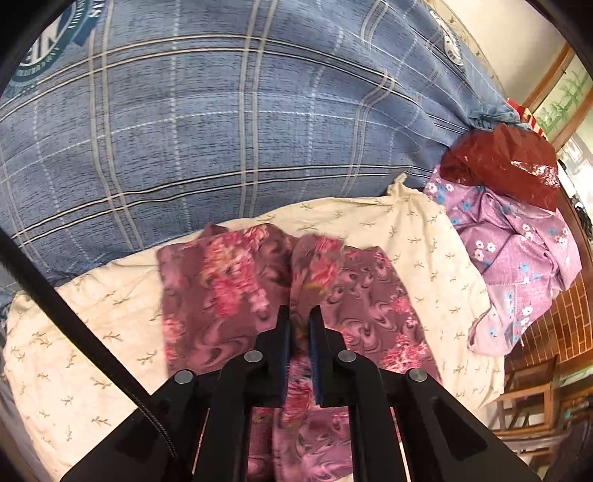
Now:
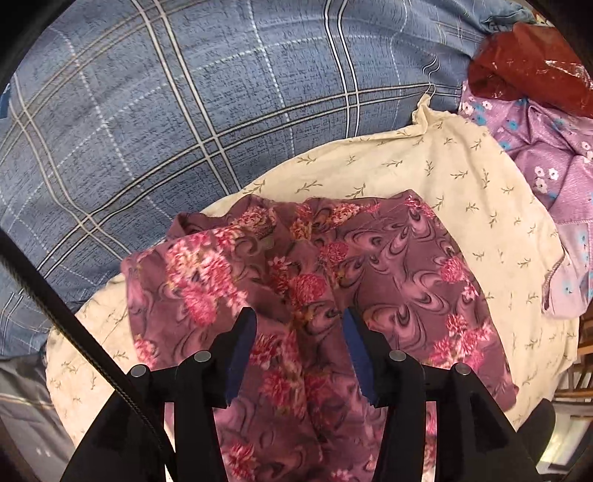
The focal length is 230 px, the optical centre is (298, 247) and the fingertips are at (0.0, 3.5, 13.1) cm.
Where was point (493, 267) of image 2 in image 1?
[430, 309]
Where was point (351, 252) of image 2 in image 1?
[337, 281]
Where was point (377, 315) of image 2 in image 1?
[351, 326]
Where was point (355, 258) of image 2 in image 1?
[339, 285]
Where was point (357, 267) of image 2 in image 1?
[340, 291]
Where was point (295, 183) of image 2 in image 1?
[297, 223]
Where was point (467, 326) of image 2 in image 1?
[409, 342]
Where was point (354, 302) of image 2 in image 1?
[337, 314]
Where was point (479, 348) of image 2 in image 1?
[418, 359]
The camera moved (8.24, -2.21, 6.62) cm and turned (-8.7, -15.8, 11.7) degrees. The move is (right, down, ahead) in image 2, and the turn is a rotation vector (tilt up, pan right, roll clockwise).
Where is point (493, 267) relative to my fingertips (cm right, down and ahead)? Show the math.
Same point in image 1: (430, 309)
Lens distortion: too large to triangulate
Depth ≈ 18.0 cm
Right of the camera ≈ 20.9 cm
Down from the camera ≈ 2.1 cm
Offset = (right, down, depth) - fingertips = (20.9, 2.1, 18.0) - (0.0, 3.5, 13.1) = (20.9, -1.4, 4.9) cm
Between the fingers? no
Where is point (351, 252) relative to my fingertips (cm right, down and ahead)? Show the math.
Same point in image 1: (337, 281)
Lens distortion: small
Corrected for the turn = (337, 281) rotated by (8.7, 15.8, -11.7) degrees = (409, 231)
Parallax in x = 409 - 351 = 58 px
Pixels from centre = 409 - 298 = 111 px
Depth = (focal length × move right - pixels from centre × move ahead) / parallax = (230 × 8.24 - 111 × 6.62) / 58 = (1895.2 - 734.82) / 58 = 1160.38 / 58 = 20.0 cm
Right of the camera = (x - centre x) × depth / focal length = (351 - 298) × 20.0 / 230 = 4.6 cm
Down from the camera = (y - centre y) × depth / focal length = (252 - 247) × 20.0 / 230 = 0.4 cm
Offset = (right, down, depth) - fingertips = (4.6, 0.4, 20.0) - (0.0, 3.5, 13.1) = (4.6, -3.1, 6.9) cm
Between the fingers? no
